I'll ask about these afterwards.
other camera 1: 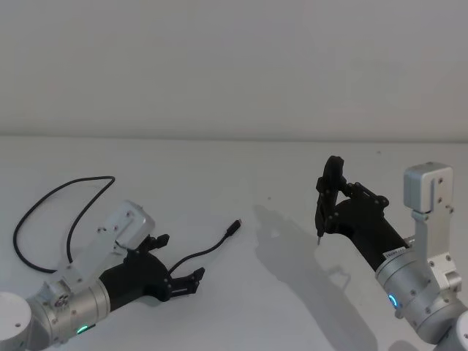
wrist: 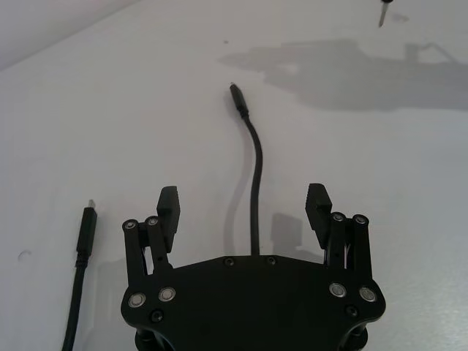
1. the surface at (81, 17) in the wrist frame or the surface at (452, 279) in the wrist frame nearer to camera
The surface at (452, 279) in the wrist frame.
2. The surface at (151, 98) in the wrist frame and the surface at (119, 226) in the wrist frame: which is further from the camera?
The surface at (151, 98) in the wrist frame.
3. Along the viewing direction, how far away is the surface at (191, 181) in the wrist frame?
~21.6 cm.
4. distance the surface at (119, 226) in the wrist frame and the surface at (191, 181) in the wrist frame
~6.1 cm.
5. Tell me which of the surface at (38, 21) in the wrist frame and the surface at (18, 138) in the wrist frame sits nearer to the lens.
The surface at (18, 138) in the wrist frame.
